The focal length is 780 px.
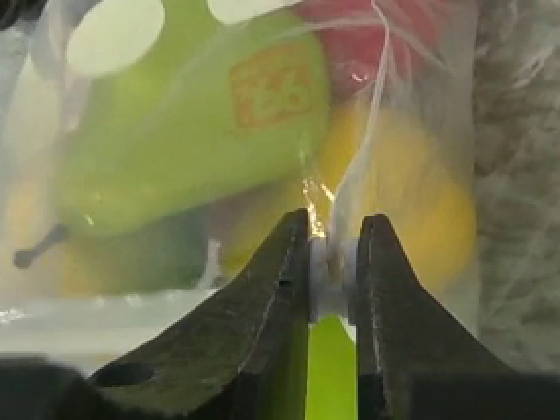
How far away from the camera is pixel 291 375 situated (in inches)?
3.72

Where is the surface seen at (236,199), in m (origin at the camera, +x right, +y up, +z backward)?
(-0.013, 0.004, -0.238)

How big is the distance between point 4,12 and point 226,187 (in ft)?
1.09

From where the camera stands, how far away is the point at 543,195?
28.3 cm

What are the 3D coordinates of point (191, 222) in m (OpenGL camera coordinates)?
(-0.026, -0.003, -0.241)

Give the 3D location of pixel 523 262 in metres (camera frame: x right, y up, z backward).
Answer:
(0.094, -0.020, -0.295)

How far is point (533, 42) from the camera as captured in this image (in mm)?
274

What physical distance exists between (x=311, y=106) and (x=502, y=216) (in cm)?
10.7

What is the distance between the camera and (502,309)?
0.31m

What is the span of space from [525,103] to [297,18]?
10.1cm

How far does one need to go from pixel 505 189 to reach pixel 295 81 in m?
0.11

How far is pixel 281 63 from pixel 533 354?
0.16 meters

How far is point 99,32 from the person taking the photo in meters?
0.24

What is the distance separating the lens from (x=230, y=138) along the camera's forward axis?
0.768 ft

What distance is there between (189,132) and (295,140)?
0.105 feet

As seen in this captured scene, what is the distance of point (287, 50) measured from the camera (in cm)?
23.2

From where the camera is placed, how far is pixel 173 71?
235 mm

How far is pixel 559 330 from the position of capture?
11.42 inches
